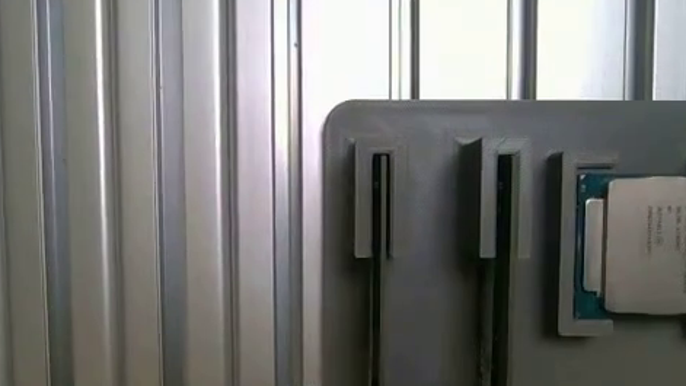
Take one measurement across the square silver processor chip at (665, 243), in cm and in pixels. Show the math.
Actual size ≈ 4.2 cm
Edge pixels: (664, 314), (667, 177)
Size in the image = √((667 − 664)² + (314 − 177)²) = 137 px
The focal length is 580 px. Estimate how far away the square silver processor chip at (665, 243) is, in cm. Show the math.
Distance = focal length × actual size / size in the image = 580 × 4.2 / 137 = 17.8 cm
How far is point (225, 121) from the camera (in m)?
0.196
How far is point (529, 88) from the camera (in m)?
0.195
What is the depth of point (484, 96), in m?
0.193
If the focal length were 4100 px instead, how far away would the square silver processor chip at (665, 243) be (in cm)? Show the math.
Distance = focal length × actual size / size in the image = 4100 × 4.2 / 137 = 125.7 cm
